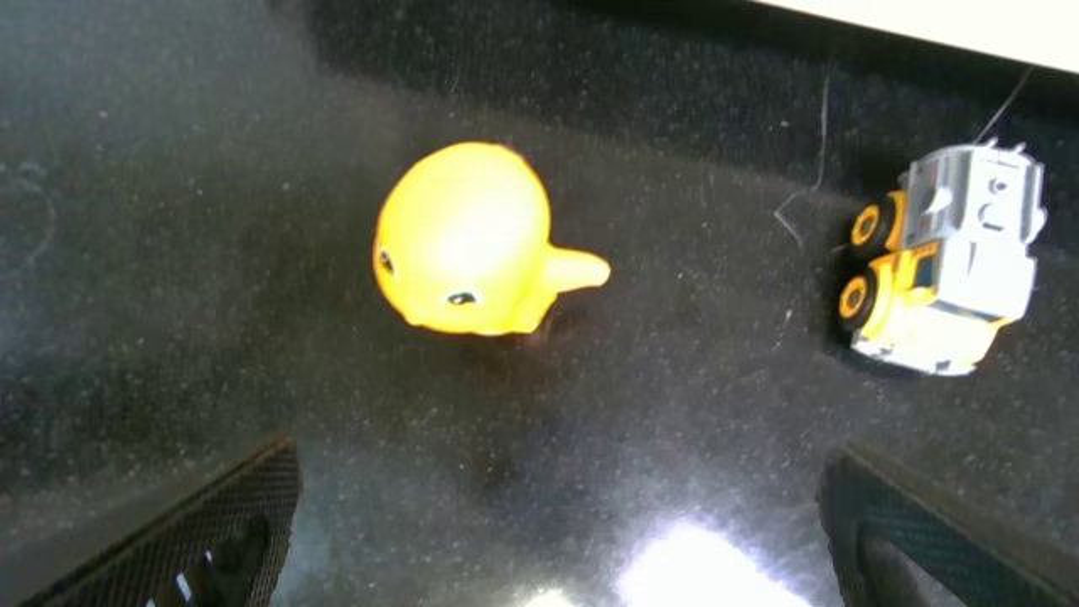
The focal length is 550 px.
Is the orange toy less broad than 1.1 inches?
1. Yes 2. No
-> 2. No
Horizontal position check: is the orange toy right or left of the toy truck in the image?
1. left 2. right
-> 1. left
